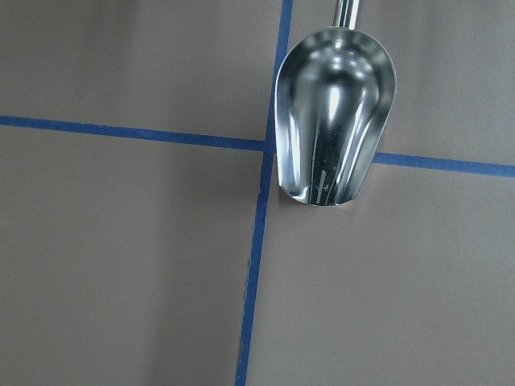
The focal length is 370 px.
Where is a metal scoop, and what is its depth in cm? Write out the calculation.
Position in the image: (335, 86)
Opposite edges: (275, 102), (391, 102)
Size in pixels = 391 − 275 = 116 px
True size ≈ 9.5 cm
Depth = focal length × true size / size in pixels = 370 × 9.5 / 116 = 30.3 cm
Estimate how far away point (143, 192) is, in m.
0.363
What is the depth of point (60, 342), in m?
0.366
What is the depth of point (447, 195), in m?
0.332
